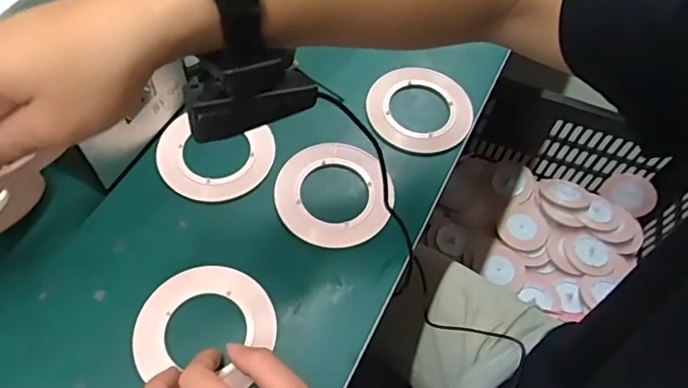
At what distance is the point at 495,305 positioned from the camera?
61.0cm

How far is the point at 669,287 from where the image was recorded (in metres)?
0.320

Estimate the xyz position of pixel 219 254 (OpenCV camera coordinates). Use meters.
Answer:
(-0.100, 0.049, 0.423)

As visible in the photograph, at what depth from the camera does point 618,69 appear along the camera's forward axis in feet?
1.001

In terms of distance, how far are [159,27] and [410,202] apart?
28.6 cm

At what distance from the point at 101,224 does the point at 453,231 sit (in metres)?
0.755

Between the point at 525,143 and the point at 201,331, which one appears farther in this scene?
the point at 525,143

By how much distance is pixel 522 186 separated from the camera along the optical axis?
1.100 meters

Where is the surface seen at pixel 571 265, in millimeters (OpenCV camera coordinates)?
(438, 137, 1012)

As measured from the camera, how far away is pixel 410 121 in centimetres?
50.3

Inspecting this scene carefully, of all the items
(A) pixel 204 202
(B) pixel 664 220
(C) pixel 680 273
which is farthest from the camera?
(B) pixel 664 220

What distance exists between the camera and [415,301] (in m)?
0.633

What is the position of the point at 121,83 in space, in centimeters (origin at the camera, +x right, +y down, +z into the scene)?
(-10.5, -5.2, 24.8)

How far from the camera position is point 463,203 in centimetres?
107.7

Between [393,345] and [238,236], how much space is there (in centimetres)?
29.4

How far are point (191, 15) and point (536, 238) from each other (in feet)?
3.015

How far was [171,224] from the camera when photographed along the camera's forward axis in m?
0.434

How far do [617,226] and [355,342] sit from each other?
2.734 feet

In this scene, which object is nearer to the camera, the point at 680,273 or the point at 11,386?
the point at 680,273

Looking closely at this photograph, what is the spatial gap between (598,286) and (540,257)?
11.5 cm

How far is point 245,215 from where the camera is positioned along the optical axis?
1.453ft

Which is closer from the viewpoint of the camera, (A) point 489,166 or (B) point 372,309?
(B) point 372,309

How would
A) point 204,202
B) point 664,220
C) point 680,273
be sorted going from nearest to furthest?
point 680,273
point 204,202
point 664,220
